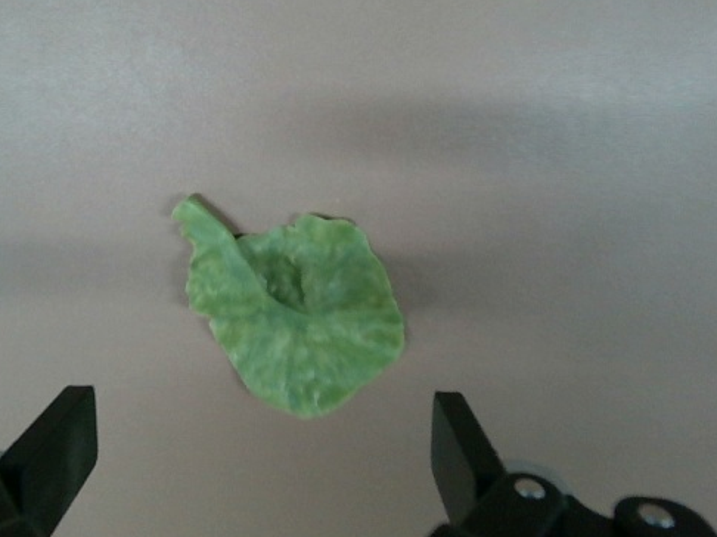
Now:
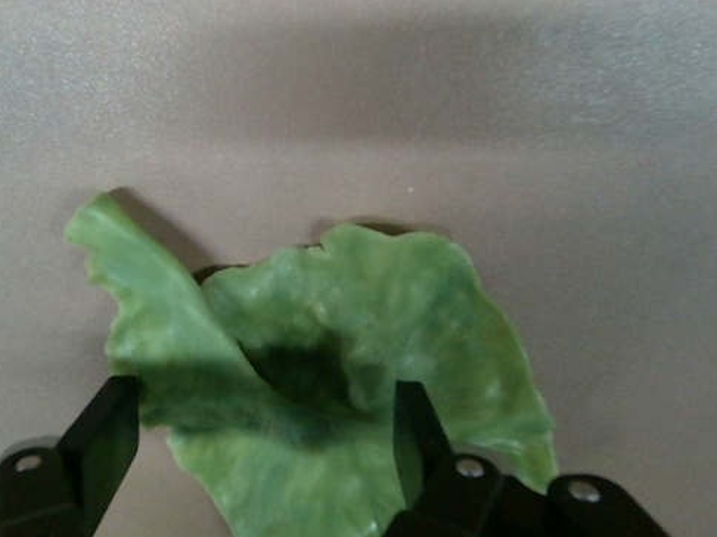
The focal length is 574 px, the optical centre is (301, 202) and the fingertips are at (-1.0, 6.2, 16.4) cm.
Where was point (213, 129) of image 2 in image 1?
[245, 165]
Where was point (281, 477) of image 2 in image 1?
[266, 343]
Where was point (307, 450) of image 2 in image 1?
[281, 329]
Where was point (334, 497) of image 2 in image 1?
[293, 356]
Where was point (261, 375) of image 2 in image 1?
[261, 288]
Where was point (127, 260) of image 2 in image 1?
[202, 227]
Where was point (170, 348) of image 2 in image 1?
[219, 270]
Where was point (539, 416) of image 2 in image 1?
[393, 311]
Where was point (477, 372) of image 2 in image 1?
[366, 291]
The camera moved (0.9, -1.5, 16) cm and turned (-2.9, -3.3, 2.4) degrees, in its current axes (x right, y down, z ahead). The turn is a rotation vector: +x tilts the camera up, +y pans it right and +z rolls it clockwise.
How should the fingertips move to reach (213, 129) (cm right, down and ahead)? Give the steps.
Match in image 1: (245, 165)
Lens distortion: small
Corrected for the turn = (245, 165) rotated by (2.9, 3.3, -2.4) degrees = (276, 138)
Disparity in x = 276 - 213 = 63 px
Pixels from centre = 276 - 301 = -25 px
Depth = (focal length * move right - pixels from centre * move ahead) / disparity = (574 * 0.9 - (-25) * 16) / 63 = (516.6 - (-400)) / 63 = 916.6 / 63 = 14.5 cm
Right of the camera = (x - centre x) * depth / focal length = (213 - 301) * 14.5 / 574 = -2.2 cm
Down from the camera = (y - centre y) * depth / focal length = (129 - 202) * 14.5 / 574 = -1.8 cm
Offset = (right, down, depth) - fingertips = (-2.2, -1.8, 14.5) - (-1.0, 6.2, 16.4) = (-1.2, -8.0, -1.9) cm
If I closed now, would that point be between the fingertips? no
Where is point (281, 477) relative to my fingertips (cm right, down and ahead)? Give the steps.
Match in image 1: (266, 343)
Lens distortion: small
Corrected for the turn = (266, 343) rotated by (2.9, 3.3, -2.4) degrees = (305, 313)
Disparity in y = 313 - 477 = -164 px
Pixels from centre = 313 - 202 = 111 px
Depth = (focal length * move down - pixels from centre * move ahead) / disparity = (574 * (-1.5) - 111 * 16) / (-164) = (-861 - 1776) / (-164) = -2637 / (-164) = 16.1 cm
Right of the camera = (x - centre x) * depth / focal length = (281 - 301) * 16.1 / 574 = -0.6 cm
Down from the camera = (y - centre y) * depth / focal length = (477 - 202) * 16.1 / 574 = 7.7 cm
Offset = (right, down, depth) - fingertips = (-0.6, 7.7, 16.1) - (-1.0, 6.2, 16.4) = (0.4, 1.5, -0.3) cm
If I closed now, would that point be between the fingertips? maybe
